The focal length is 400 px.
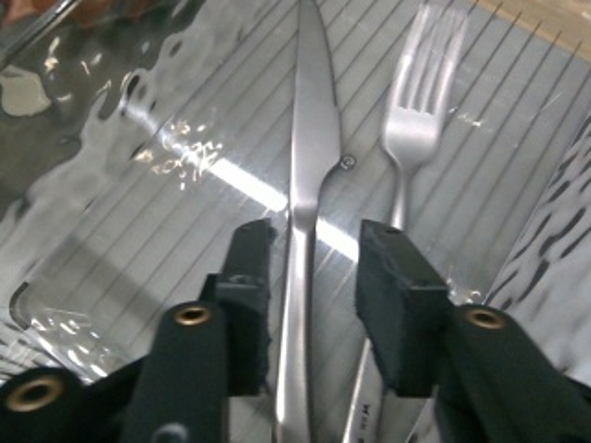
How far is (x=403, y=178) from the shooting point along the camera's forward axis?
0.170m

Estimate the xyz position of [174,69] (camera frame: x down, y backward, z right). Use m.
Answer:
(-0.060, -0.155, -0.048)

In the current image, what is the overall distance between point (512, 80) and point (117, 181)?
18.2 cm

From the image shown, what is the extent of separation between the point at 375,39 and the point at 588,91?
9.9 centimetres

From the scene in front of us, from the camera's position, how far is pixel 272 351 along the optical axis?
149mm

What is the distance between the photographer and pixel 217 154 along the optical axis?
0.555 ft

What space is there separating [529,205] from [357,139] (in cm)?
7.6

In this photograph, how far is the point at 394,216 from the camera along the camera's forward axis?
165mm

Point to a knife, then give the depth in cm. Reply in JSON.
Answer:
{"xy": [309, 139], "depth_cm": 17.0}

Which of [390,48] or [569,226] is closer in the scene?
[569,226]

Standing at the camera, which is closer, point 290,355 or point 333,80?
point 290,355

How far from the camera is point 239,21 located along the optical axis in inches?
6.90

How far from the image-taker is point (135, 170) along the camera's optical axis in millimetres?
165

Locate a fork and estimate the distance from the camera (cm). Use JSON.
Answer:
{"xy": [422, 102], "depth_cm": 18.2}

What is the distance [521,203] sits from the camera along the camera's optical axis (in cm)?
17.1

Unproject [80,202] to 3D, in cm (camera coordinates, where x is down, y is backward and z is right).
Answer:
(-0.8, -15.3, -8.5)

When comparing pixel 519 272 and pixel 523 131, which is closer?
pixel 519 272

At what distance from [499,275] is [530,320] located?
3.9 cm

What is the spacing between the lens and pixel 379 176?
17.1cm
